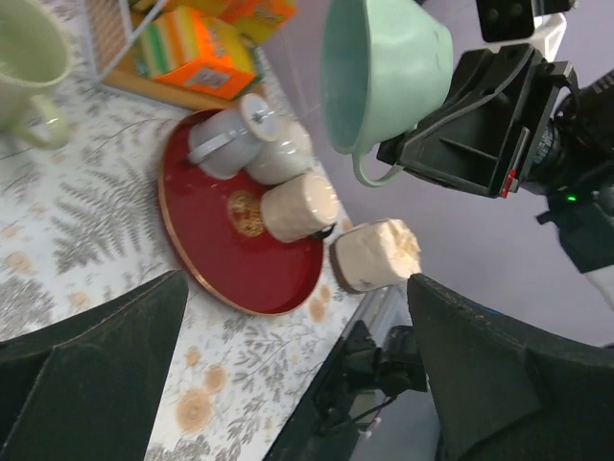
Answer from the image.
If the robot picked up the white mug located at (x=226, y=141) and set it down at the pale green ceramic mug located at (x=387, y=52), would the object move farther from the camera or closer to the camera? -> closer
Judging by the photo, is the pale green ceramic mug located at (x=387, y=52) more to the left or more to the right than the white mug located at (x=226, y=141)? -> right
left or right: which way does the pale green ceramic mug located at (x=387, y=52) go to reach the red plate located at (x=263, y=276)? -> left
